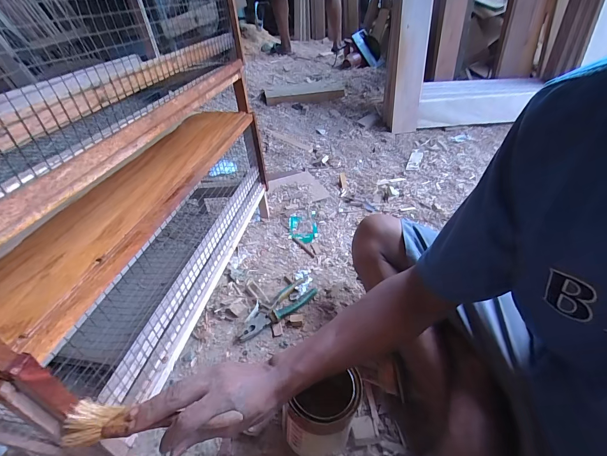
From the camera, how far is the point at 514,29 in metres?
1.40

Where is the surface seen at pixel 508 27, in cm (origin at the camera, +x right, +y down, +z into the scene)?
(90.3, -88.2, 138.2)

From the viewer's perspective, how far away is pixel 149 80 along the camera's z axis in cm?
41.5

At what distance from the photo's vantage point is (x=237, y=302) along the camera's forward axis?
67.8 centimetres

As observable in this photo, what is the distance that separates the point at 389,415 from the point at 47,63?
63.3 centimetres

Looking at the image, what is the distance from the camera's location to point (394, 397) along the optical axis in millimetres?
533

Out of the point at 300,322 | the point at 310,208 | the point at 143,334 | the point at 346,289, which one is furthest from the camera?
the point at 310,208

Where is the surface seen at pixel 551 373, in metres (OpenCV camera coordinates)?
(0.293, 0.172, 0.372)

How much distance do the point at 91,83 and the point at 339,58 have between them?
201.1 centimetres

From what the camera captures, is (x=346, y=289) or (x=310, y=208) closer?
(x=346, y=289)

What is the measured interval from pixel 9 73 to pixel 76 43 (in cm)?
8.5

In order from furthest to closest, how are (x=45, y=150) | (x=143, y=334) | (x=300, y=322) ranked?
(x=300, y=322) > (x=143, y=334) > (x=45, y=150)

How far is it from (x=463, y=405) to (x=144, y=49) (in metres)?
0.63

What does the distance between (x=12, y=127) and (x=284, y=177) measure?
0.84 m

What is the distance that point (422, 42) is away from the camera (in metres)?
1.22

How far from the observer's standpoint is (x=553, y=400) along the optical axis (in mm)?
357

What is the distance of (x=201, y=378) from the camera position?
331 millimetres

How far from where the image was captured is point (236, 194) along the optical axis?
2.357 feet

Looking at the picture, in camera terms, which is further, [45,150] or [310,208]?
[310,208]

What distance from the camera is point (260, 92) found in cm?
166.7

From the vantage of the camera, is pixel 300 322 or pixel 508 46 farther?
pixel 508 46

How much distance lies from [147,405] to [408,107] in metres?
1.37

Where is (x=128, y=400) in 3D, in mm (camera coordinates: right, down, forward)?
(-232, 228, 415)
